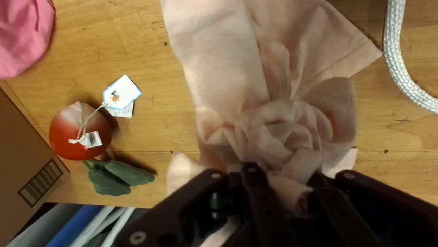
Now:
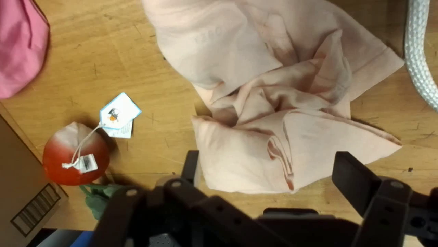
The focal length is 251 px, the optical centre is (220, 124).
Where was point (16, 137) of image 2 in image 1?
[20, 114]
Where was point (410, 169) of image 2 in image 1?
[385, 151]
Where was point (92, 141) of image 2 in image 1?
[96, 120]
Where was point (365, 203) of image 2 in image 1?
on the gripper
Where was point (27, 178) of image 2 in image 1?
[32, 154]
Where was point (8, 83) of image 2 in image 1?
[15, 62]
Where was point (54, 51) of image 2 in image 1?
[60, 34]
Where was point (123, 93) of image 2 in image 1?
[125, 75]
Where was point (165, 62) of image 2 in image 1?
[166, 48]
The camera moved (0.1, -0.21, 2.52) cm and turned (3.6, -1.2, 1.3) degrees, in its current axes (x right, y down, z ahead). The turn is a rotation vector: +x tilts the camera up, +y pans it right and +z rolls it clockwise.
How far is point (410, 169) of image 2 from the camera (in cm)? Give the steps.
Match in image 1: (385, 151)
Lens distortion: small
With the camera's turn undone = (385, 151) rotated by (-3.6, 1.2, -1.3) degrees = (395, 164)
Parallax in x = 395 - 410 = -15 px
Pixels from centre = 395 - 220 = 175 px
Depth = (focal length * move right - pixels from centre * move ahead) / parallax = (251 * 0.1 - 175 * 2.52) / (-15) = (25.1 - 441) / (-15) = -415.9 / (-15) = 27.7 cm
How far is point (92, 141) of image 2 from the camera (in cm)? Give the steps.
Match in image 1: (96, 120)
Lens distortion: small
With the camera's turn undone = (96, 120) rotated by (-3.6, 1.2, -1.3) degrees = (102, 138)
Parallax in x = 102 - 92 = 10 px
Pixels from centre = 102 - 220 = -118 px
Depth = (focal length * move right - pixels from centre * move ahead) / parallax = (251 * 0.1 - (-118) * 2.52) / 10 = (25.1 - (-297.36)) / 10 = 322.46 / 10 = 32.2 cm
